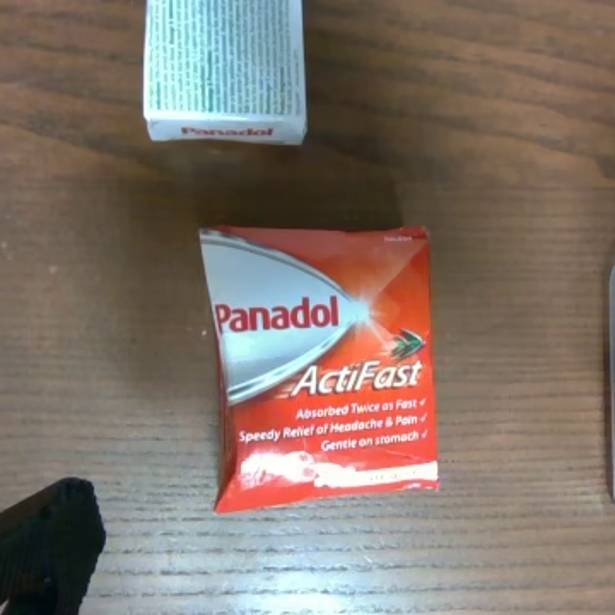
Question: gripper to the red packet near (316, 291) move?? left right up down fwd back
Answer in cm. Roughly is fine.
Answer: left: 1 centimeter, up: 1 centimeter, forward: 8 centimeters

